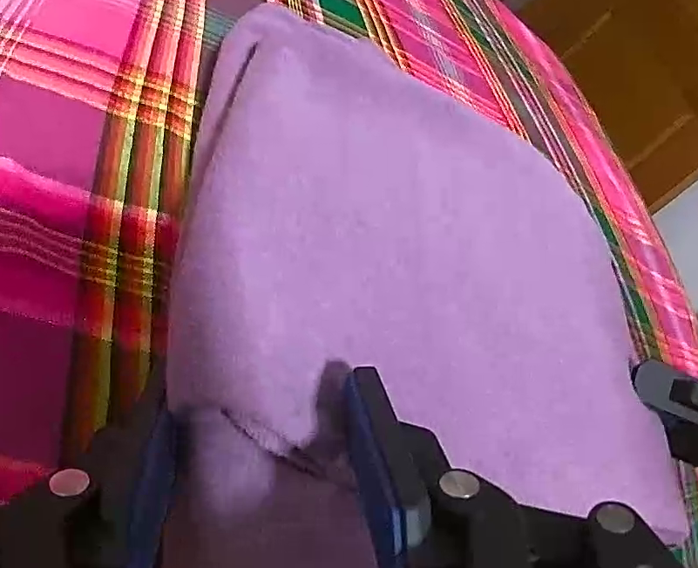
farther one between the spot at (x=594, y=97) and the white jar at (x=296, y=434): Can't see any white jar.
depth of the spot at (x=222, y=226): 0.133 meters.
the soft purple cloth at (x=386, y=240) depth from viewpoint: 0.159 meters.
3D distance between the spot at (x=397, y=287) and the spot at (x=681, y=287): 0.521 meters.
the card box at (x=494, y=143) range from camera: Not in frame.
